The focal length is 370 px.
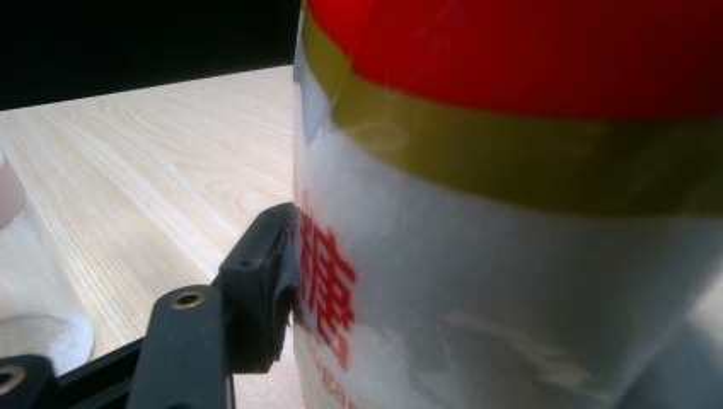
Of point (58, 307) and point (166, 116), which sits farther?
point (166, 116)

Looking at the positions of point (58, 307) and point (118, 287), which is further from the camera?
point (118, 287)

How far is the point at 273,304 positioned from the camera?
75 mm

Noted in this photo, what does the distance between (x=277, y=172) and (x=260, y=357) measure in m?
0.27

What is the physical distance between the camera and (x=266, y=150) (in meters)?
0.37

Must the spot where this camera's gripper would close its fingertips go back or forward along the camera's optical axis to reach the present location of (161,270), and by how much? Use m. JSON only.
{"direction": "forward", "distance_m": 0.107}

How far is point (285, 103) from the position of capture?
0.51 m

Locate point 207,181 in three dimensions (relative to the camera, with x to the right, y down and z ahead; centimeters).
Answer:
(-13.1, -2.0, 31.6)

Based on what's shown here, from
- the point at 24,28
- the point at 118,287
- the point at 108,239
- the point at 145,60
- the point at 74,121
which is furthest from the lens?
the point at 145,60

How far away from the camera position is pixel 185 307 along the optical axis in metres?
0.07

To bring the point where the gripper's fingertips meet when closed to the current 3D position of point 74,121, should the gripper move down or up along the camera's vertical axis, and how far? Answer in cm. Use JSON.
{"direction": "up", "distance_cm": 10.4}

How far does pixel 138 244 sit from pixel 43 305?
0.358 feet

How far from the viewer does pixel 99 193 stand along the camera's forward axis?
0.30 metres

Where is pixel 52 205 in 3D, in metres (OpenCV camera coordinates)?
(-0.239, 0.001, 0.285)

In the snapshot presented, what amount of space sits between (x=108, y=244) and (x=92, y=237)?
0.058 ft

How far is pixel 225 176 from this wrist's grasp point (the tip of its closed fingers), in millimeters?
249

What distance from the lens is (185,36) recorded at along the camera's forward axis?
2.172ft

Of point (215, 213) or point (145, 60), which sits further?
point (145, 60)

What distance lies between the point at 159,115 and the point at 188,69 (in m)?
0.28

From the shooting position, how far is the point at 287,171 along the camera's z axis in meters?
0.33

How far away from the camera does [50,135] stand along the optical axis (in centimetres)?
39.8

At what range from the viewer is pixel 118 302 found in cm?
19.6

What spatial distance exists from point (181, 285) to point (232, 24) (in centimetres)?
66.6

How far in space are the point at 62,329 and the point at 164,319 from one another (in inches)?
4.87

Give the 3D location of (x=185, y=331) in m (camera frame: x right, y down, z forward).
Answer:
(-0.029, 0.021, 0.060)

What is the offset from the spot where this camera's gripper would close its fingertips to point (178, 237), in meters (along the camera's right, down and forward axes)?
(-0.131, 0.016, 0.135)

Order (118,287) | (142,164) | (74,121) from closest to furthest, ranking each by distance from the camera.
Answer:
(118,287), (142,164), (74,121)
